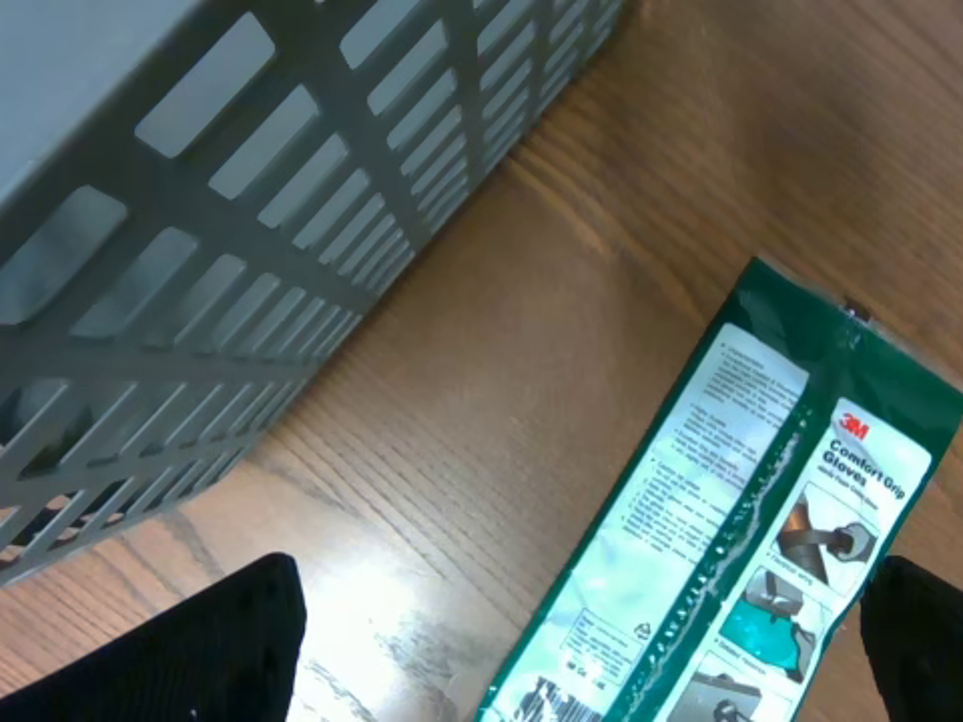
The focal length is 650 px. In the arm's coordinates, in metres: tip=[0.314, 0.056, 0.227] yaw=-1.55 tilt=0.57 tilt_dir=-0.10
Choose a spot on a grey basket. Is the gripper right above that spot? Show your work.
Grey basket: pixel (161, 271)
Going straight down, the gripper lands at: (538, 481)
Gap right in the picture ~ -0.079 m
Gap up in the picture ~ 0.053 m
Picture right, in the arm's axes = (cos(yaw), sin(yaw)) = (cos(-1.55), sin(-1.55)) = (0.021, -1.000)
Picture up, in the arm's axes = (-sin(yaw), cos(yaw)) = (1.000, 0.021)
Move = gap right * picture right + gap up * picture up = -0.079 * (0.021, -1.000) + 0.053 * (1.000, 0.021) = (0.051, 0.080) m
Goal = tip + move = (0.314, 0.056) + (0.051, 0.080) = (0.365, 0.136) m
Distance to move = sqrt(0.051**2 + 0.080**2) = 0.095 m
Lined up (within 0.02 m)? 0.095 >= 0.02, so no
